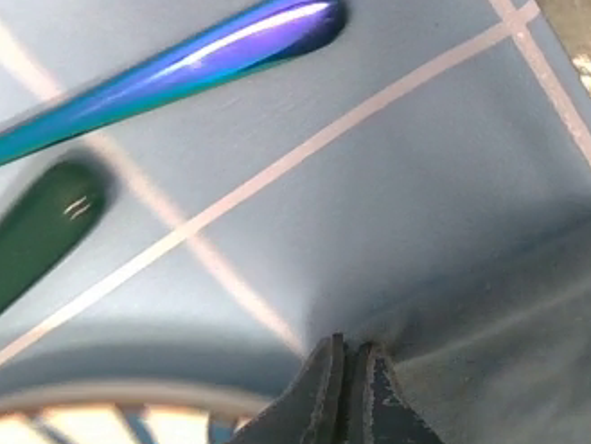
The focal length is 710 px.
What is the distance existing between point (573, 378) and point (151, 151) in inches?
4.20

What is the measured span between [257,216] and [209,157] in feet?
0.053

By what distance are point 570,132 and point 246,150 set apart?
65 millimetres

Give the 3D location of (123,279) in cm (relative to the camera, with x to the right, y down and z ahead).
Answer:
(-3.9, 1.4, 16.8)

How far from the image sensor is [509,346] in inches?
6.12

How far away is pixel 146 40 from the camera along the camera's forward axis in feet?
0.455

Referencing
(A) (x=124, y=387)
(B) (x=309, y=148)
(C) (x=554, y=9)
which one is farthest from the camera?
(A) (x=124, y=387)

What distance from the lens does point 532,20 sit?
125mm

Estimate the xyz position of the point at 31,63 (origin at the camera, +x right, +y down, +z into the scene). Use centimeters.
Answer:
(-5.0, -3.0, 14.5)

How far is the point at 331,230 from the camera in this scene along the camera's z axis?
0.154m

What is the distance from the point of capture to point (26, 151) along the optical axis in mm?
152

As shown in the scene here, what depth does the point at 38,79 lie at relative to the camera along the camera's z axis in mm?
146

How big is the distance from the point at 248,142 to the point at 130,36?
2.9cm

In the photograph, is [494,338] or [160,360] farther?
[160,360]

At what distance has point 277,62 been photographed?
0.135 m

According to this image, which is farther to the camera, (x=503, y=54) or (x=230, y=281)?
(x=230, y=281)

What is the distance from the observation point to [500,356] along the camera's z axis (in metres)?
0.157

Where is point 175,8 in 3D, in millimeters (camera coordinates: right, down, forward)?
(-21, -39, 135)

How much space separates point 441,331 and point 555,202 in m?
0.039

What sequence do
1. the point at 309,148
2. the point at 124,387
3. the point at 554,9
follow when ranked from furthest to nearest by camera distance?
the point at 124,387 > the point at 309,148 > the point at 554,9

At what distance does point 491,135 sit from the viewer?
137mm

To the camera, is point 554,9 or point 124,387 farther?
point 124,387

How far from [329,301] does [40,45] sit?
79 millimetres
